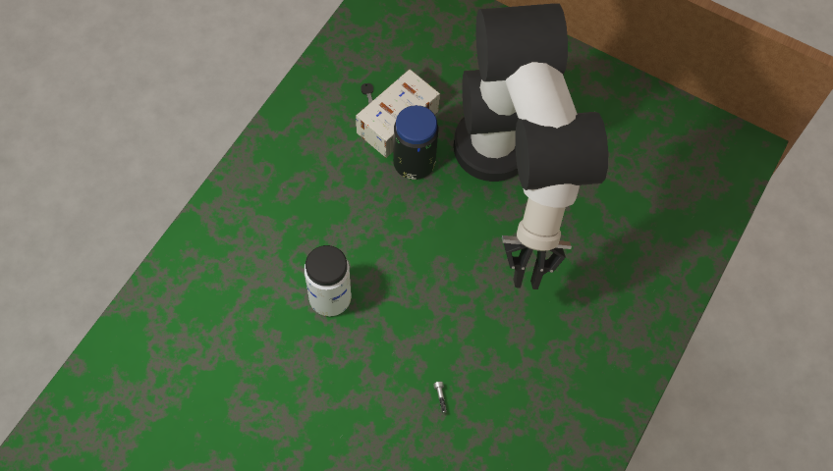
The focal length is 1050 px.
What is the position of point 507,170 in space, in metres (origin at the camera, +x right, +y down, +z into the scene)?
(0.151, -0.109, 1.750)

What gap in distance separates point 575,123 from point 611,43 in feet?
1.592

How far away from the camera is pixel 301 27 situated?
2950mm

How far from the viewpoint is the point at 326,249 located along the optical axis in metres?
1.566

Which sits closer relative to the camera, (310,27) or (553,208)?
(553,208)

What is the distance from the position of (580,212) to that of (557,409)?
34.4 cm

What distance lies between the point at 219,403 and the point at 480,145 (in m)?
0.590

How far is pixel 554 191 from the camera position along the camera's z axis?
4.815ft

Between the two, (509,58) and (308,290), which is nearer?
(509,58)

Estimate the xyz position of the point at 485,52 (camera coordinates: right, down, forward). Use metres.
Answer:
(0.094, -0.249, 1.428)

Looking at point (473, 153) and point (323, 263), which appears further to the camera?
point (473, 153)

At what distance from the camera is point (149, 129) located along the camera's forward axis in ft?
9.170

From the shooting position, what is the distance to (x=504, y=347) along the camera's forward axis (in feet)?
5.418

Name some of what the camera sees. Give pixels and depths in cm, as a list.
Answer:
- box (389, 107): 176.7 cm

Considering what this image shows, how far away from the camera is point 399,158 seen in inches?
67.99

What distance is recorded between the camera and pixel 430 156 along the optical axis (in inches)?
67.66

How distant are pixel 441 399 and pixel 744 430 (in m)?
1.176

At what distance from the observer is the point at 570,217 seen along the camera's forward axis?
175.3 cm
